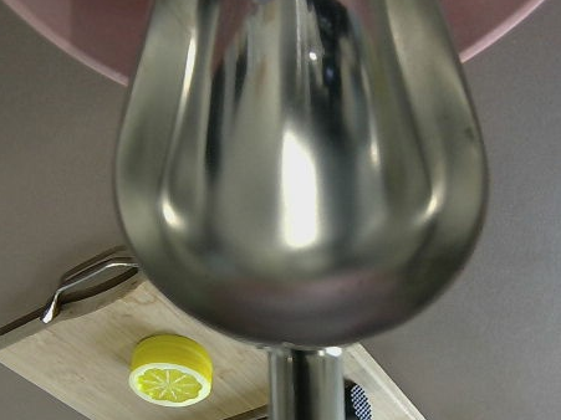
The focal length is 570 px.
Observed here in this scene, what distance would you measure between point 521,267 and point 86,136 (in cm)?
28.1

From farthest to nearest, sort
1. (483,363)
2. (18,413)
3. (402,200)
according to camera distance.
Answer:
1. (18,413)
2. (483,363)
3. (402,200)

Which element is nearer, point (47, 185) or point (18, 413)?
point (47, 185)

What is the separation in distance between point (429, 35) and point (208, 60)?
49 mm

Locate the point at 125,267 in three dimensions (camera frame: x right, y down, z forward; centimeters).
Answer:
(-10.4, 3.9, 37.9)

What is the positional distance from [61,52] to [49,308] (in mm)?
193

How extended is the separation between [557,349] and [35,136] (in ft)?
1.277

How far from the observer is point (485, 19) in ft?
0.595

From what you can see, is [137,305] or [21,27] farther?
[137,305]

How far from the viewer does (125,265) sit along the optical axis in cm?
36.7

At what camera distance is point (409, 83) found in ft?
0.414

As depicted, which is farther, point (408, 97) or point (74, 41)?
point (74, 41)

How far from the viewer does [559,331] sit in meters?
0.418

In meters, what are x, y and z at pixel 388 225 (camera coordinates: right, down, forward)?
(0.023, 0.003, 0.122)

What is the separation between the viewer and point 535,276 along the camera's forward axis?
38.2 cm

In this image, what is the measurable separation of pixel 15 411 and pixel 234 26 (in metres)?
0.497

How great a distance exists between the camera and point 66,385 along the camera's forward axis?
1.450ft

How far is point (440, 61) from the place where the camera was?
0.131 meters

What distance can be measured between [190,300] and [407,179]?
55mm

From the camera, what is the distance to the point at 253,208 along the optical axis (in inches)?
4.65

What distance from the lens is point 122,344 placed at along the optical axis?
40.8 centimetres

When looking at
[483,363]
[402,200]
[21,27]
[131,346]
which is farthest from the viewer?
[483,363]

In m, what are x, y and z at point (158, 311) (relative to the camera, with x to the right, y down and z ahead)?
(-0.083, 0.069, 0.384)
